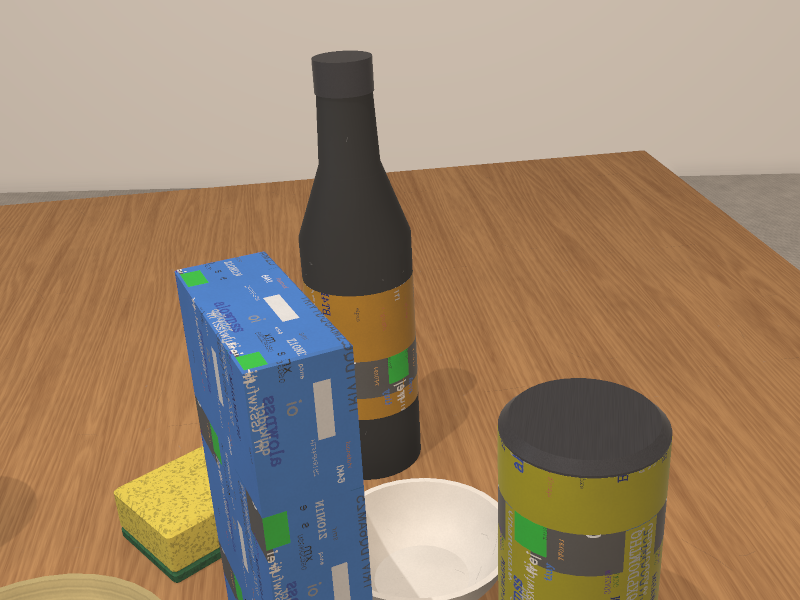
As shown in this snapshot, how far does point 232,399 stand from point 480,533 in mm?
199

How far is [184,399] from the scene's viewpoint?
0.627 meters

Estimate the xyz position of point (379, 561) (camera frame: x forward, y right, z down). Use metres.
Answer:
(0.469, -0.010, 0.129)

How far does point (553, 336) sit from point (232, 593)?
1.108 feet

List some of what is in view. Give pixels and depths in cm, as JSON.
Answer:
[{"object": "bowl", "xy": [431, 540], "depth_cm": 48.0}]

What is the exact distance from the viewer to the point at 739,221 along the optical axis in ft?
8.307

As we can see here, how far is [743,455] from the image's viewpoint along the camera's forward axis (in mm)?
541

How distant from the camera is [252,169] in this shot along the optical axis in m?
2.972

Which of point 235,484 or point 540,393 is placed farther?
point 540,393

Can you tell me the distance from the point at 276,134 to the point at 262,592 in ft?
8.744

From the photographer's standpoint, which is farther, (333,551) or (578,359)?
(578,359)

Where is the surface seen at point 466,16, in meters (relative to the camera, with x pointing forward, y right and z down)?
(2.729, 0.191, -0.815)

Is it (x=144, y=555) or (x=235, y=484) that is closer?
(x=235, y=484)

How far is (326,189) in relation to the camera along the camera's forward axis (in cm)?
47.9

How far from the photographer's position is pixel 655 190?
3.125 feet

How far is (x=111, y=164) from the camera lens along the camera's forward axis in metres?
2.996

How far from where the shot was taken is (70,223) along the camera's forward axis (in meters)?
0.947

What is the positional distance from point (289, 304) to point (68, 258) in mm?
594
